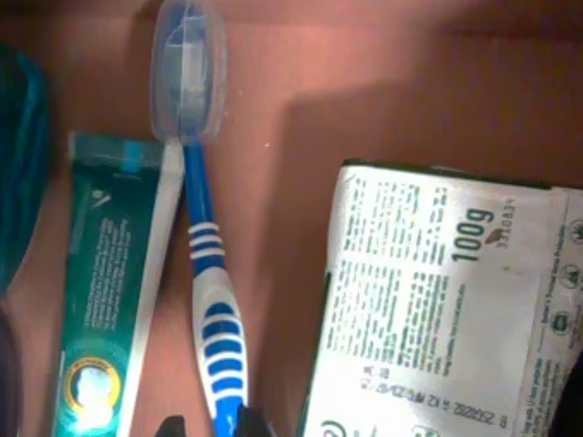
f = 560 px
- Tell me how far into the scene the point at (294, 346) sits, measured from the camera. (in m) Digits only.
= 0.152
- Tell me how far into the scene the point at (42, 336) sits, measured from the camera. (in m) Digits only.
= 0.161
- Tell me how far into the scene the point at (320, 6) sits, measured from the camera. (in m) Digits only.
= 0.144
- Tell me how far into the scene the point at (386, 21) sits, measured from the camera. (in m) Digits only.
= 0.148
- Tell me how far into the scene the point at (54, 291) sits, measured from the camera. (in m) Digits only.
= 0.162
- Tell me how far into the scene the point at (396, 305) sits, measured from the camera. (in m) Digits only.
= 0.118
